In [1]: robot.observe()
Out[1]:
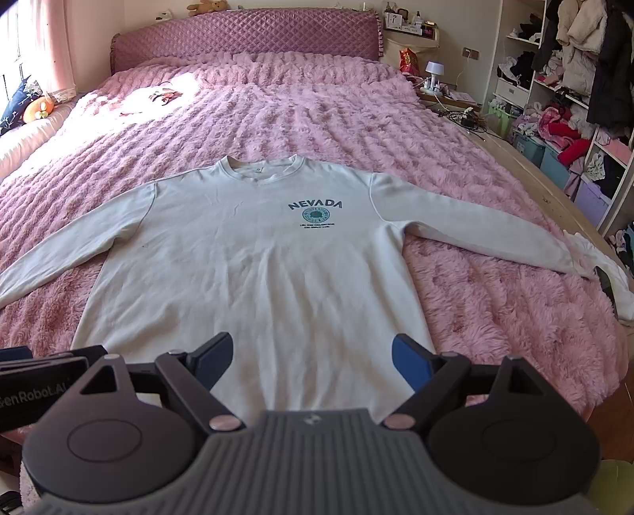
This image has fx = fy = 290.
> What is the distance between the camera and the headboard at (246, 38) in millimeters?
About 1559 millimeters
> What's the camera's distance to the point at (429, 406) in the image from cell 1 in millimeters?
About 62 millimeters
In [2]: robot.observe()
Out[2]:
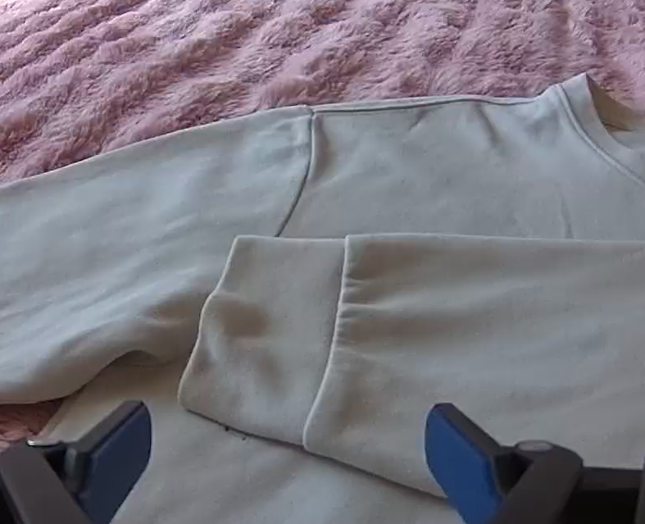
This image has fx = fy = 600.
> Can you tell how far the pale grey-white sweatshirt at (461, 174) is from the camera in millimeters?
About 323 millimeters
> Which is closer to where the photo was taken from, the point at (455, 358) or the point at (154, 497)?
The point at (154, 497)
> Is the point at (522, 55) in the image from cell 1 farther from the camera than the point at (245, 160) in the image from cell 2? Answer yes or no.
Yes
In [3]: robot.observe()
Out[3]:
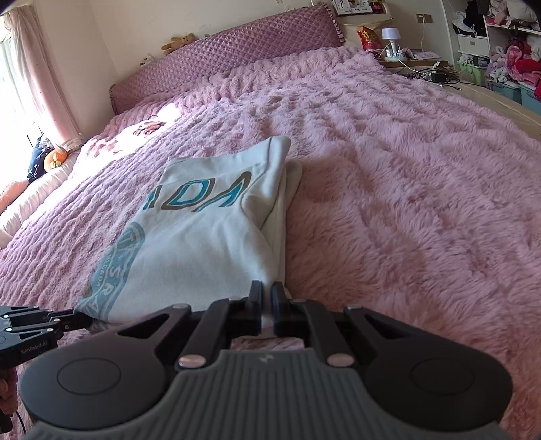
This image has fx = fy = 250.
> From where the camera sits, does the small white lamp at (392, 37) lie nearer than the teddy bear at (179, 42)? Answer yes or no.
Yes
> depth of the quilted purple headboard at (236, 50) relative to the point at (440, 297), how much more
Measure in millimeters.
About 1417 millimeters
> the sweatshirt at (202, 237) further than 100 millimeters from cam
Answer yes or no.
Yes
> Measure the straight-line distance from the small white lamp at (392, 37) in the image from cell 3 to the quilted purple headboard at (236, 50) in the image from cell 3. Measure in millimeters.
About 1130 millimeters
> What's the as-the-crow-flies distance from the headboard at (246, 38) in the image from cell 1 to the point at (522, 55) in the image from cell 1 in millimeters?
About 2369 millimeters
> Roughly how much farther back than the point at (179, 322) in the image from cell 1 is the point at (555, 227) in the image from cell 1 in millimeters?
About 222 millimeters
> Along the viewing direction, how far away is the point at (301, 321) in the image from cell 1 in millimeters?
About 370 millimeters
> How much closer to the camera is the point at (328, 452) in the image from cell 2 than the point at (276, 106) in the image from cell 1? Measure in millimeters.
888 millimeters
